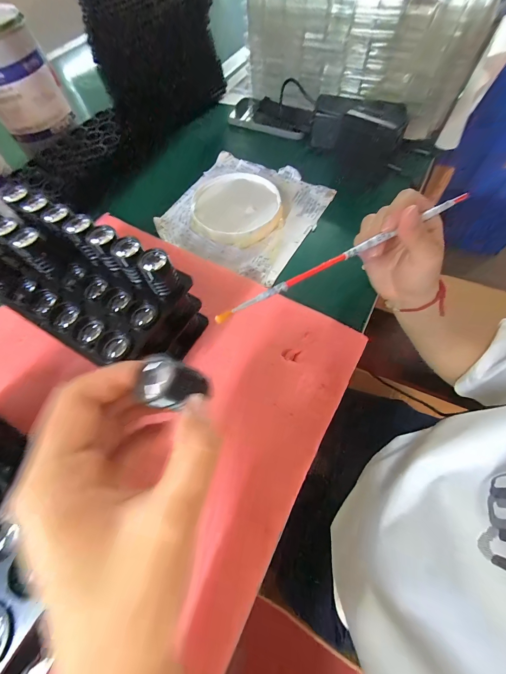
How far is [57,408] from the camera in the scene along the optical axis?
0.368ft

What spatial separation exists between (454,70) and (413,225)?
0.340 m

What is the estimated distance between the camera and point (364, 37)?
37.6 cm

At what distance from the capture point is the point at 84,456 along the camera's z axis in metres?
0.108

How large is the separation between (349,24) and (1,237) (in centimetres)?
51.7

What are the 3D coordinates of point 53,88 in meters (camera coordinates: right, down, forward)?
(-0.284, -0.352, 0.378)

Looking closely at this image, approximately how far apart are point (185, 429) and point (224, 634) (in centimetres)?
17.2

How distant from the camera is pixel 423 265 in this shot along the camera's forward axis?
0.797 feet

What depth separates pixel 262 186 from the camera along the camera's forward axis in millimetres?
378

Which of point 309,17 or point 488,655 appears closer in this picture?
point 488,655

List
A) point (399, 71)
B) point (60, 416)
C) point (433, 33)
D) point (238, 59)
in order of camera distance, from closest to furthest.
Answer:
point (60, 416)
point (433, 33)
point (399, 71)
point (238, 59)

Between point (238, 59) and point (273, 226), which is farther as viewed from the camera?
point (238, 59)

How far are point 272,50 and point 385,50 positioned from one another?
6.96 inches

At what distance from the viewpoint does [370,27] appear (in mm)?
365

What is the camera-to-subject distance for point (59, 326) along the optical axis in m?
0.213

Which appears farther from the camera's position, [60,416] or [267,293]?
[267,293]

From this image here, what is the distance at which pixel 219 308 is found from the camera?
326 millimetres

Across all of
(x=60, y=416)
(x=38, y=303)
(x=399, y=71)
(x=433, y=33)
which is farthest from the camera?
(x=399, y=71)

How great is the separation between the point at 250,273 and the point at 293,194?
0.164m

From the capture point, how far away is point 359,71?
408mm

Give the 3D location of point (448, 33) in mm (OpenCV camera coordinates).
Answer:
(254, -394, 345)

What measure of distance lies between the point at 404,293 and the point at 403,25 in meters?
0.386

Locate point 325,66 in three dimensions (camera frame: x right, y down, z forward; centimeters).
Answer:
(11.3, -42.4, 41.6)
